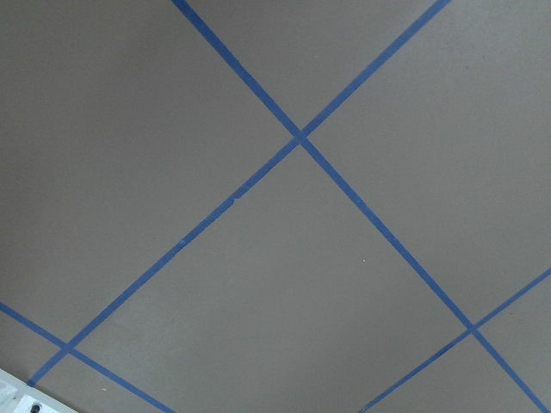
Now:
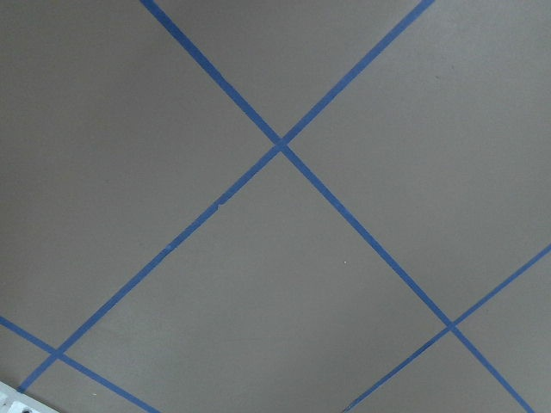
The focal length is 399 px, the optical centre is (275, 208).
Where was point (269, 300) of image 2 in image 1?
[284, 298]
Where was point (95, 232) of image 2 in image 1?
[107, 225]
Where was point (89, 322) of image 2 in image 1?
[101, 316]
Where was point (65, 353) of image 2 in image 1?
[75, 347]
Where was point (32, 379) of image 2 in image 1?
[42, 372]
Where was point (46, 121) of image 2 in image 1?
[58, 110]
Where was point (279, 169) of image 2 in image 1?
[298, 163]
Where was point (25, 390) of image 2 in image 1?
[35, 383]
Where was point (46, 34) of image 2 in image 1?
[59, 19]
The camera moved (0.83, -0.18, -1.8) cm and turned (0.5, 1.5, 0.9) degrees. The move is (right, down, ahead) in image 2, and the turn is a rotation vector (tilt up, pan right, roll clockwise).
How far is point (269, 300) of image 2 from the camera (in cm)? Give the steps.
In image 1: (284, 298)
Lens distortion: small
With the camera's turn undone = (284, 298) rotated by (-0.5, -1.5, -0.9) degrees = (275, 302)
Parallax in x = 275 - 269 = 6 px, too small to triangulate
Depth ~ 54.1 cm
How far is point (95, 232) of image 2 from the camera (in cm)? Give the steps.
In image 1: (107, 225)
Lens distortion: small
With the camera's turn undone = (107, 225) rotated by (-0.5, -1.5, -0.9) degrees = (95, 231)
Parallax in y = 231 - 232 = -1 px, too small to triangulate
Depth ~ 47.1 cm
